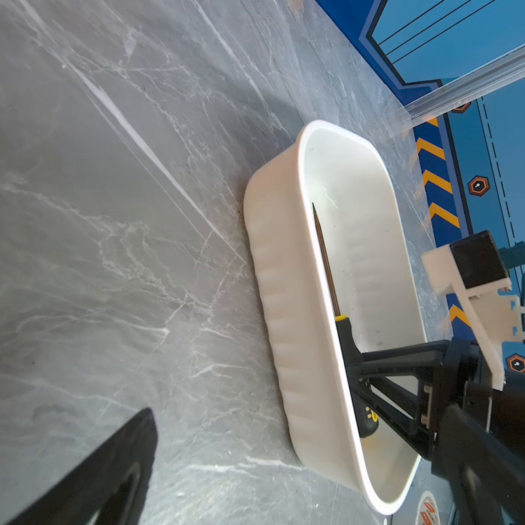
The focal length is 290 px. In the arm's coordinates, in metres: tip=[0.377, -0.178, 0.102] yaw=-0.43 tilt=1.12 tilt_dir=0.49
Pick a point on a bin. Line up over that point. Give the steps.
Bin: pixel (278, 295)
Spot straight below the gripper: (159, 407)
Error right in the picture: about 0.059 m
Error up in the picture: about 0.059 m
Picture right, in the arm's axes = (cos(yaw), sin(yaw)) = (cos(-0.43), sin(-0.43)) = (0.909, -0.417)
Picture up, in the arm's axes = (-sin(yaw), cos(yaw)) = (0.417, 0.909)
Move = error right * picture right + error up * picture up = 0.059 * (0.909, -0.417) + 0.059 * (0.417, 0.909) = (0.078, 0.029) m
Target = tip + move = (0.377, -0.178) + (0.078, 0.029) = (0.455, -0.149) m
Length of the move = sqrt(0.078^2 + 0.029^2) = 0.083 m
Lined up already (within 0.02 m)? 0.083 >= 0.02, so no
